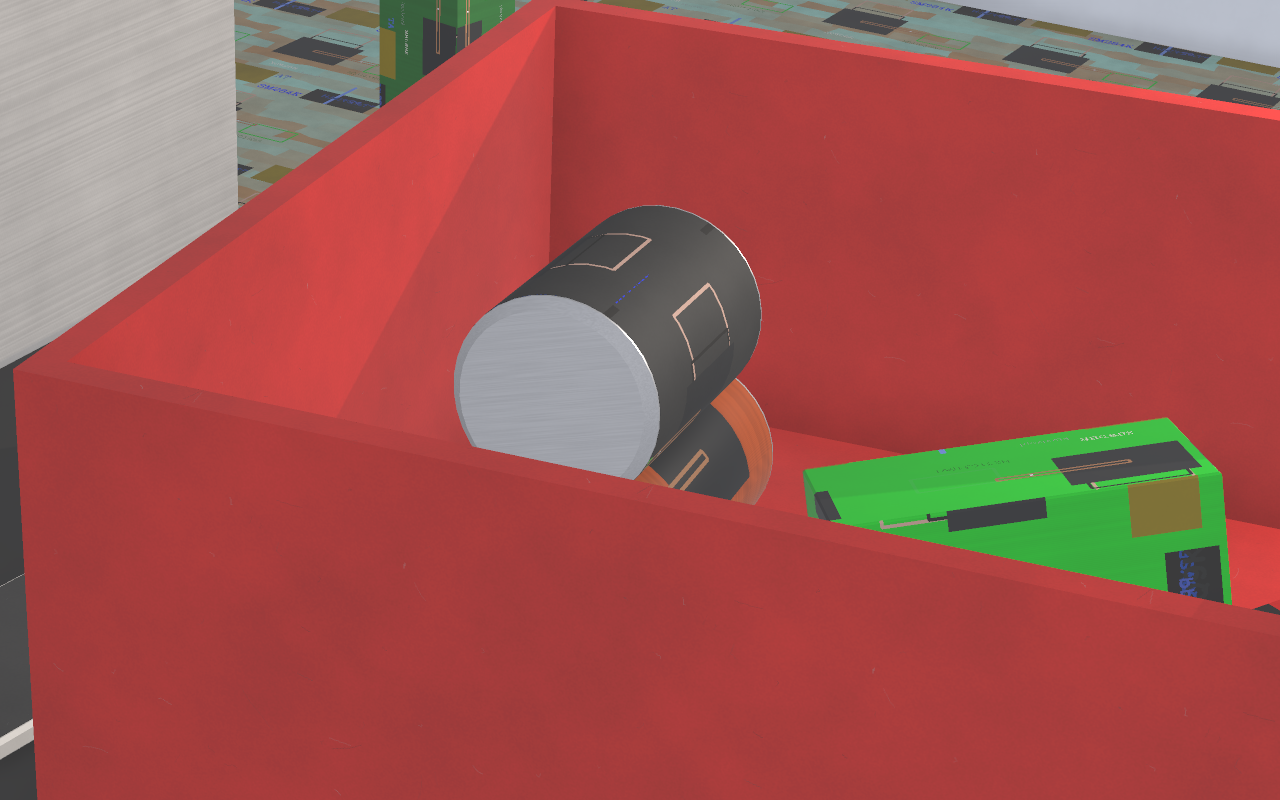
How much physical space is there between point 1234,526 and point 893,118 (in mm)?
209

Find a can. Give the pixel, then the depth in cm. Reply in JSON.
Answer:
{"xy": [611, 344], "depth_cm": 99.7}

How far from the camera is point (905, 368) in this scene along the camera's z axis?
123.7 cm

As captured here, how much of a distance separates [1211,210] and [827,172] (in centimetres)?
15.3

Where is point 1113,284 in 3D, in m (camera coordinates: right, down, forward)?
(0.184, -0.045, 1.190)

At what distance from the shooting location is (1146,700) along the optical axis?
0.809m

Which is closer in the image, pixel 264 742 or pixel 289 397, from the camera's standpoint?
pixel 264 742

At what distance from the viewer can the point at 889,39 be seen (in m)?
4.667

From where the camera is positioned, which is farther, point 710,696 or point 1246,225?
point 1246,225

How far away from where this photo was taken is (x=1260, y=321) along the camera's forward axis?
3.850ft

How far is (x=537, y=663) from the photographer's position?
2.877ft

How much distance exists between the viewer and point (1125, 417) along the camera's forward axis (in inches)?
47.63

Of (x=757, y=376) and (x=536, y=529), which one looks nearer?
(x=536, y=529)

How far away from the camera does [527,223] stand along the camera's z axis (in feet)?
4.089

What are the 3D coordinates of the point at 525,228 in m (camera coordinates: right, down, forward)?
(-0.047, -0.070, 1.245)

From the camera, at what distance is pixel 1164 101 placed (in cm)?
115.4

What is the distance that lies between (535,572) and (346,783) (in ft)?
0.343

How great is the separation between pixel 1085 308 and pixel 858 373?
10.1cm
